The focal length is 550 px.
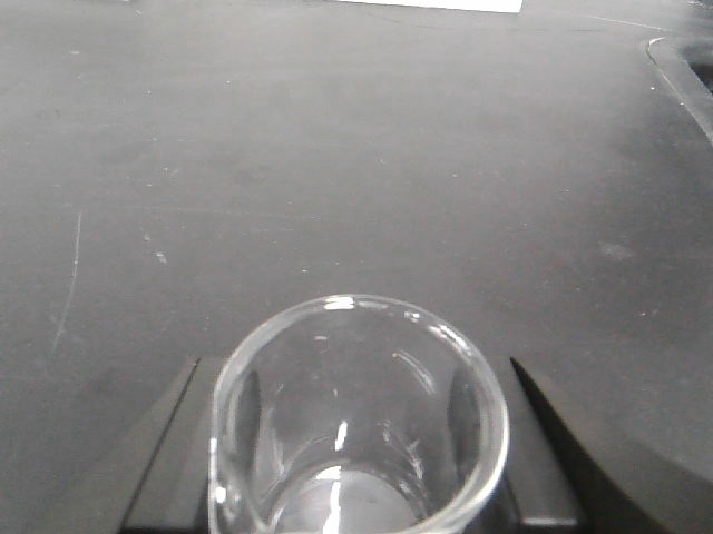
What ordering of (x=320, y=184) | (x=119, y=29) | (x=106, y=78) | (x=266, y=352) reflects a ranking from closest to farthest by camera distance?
(x=266, y=352), (x=320, y=184), (x=106, y=78), (x=119, y=29)

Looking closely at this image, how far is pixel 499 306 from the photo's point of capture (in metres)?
0.20

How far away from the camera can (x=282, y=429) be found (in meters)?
0.12

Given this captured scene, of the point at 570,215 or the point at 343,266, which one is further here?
the point at 570,215

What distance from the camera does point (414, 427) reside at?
0.12 meters

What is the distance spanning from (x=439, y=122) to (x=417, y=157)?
0.131 feet

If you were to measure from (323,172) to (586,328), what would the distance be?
0.14 metres

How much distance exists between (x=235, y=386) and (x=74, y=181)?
0.635 ft

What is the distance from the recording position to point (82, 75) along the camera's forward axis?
336 millimetres

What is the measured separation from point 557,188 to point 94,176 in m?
0.22

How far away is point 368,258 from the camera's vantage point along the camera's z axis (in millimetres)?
220

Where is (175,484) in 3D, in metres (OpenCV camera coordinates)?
(-0.025, 0.033, 0.078)

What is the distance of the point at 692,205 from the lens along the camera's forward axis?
25.6cm

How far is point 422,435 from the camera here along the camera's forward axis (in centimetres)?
11.8

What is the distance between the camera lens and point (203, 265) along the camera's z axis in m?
0.21

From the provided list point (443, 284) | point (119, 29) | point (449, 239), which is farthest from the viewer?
point (119, 29)

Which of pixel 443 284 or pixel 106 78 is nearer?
pixel 443 284

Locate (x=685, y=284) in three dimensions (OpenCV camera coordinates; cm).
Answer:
(12.8, 1.4, 21.5)

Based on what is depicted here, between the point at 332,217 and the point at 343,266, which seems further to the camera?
the point at 332,217

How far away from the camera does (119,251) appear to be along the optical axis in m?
0.22

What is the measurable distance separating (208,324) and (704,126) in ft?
0.95

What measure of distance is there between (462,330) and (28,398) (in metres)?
0.14

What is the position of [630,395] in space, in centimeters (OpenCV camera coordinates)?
(8.6, 4.6, 17.4)
